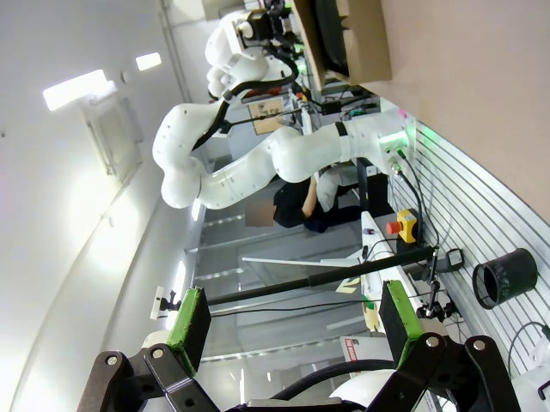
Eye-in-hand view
the point at (120, 145) vs the point at (354, 245), which is further away -> The point at (354, 245)
Distance of the point at (418, 265) from the lens? A rough figure will do. -> Around 3 feet
Is the camera more than 30 feet away from the point at (357, 322)? -> No
Find the distance between the point at (470, 118) and the camera. A rough figure will do. -> Around 1 foot
Does the point at (485, 198) or the point at (231, 285) sit farther from the camera? -> The point at (231, 285)
The point at (418, 265) is how far from the point at (231, 285)? A rough figure will do. -> Around 10 feet
